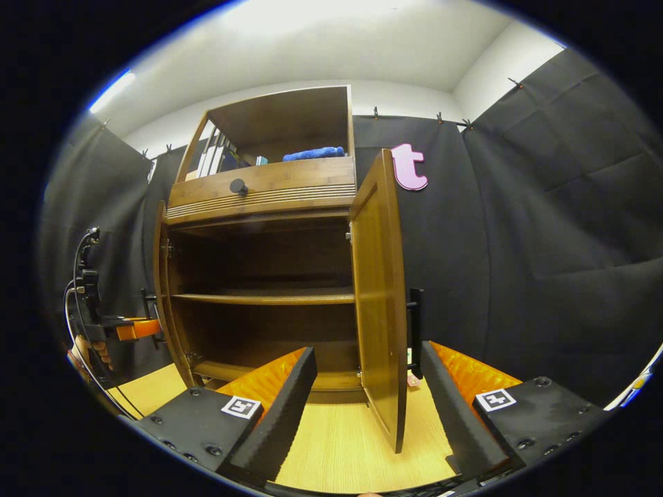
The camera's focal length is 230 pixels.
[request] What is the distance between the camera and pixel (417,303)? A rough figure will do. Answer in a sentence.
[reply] The distance from the camera to pixel (417,303) comes out to 24 cm.
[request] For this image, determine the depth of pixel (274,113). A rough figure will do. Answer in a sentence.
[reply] Pixel (274,113) has a depth from the camera of 79 cm.
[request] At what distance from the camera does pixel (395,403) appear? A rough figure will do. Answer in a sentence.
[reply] Seen from the camera, pixel (395,403) lies at a depth of 21 cm.
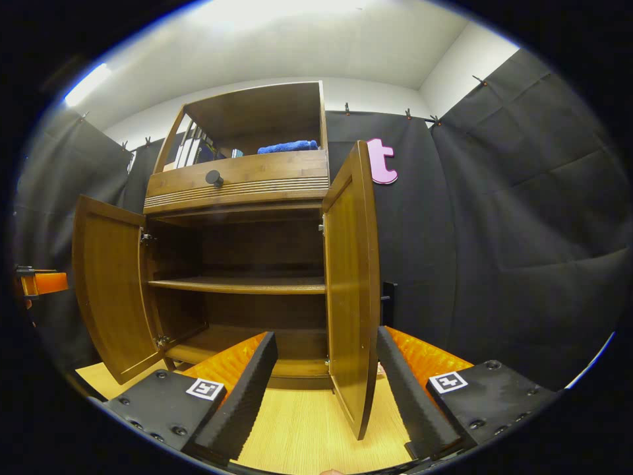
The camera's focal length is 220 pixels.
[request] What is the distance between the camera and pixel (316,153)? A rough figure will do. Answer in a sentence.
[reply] The distance from the camera to pixel (316,153) comes out to 53 cm.
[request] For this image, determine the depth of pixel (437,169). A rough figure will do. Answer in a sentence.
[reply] Pixel (437,169) has a depth from the camera of 102 cm.
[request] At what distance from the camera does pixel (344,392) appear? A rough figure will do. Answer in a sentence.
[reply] Seen from the camera, pixel (344,392) lies at a depth of 31 cm.
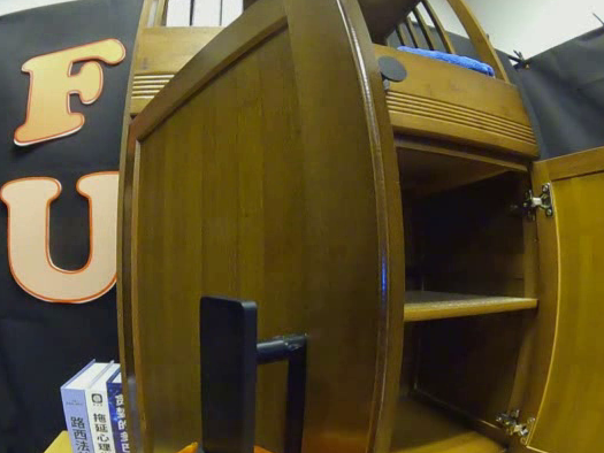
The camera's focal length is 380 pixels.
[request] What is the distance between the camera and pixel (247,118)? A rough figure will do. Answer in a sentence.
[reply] The distance from the camera to pixel (247,118) comes out to 20 cm.
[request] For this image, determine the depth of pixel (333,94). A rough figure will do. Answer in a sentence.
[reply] Pixel (333,94) has a depth from the camera of 14 cm.
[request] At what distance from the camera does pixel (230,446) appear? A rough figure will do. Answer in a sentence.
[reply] Seen from the camera, pixel (230,446) lies at a depth of 10 cm.
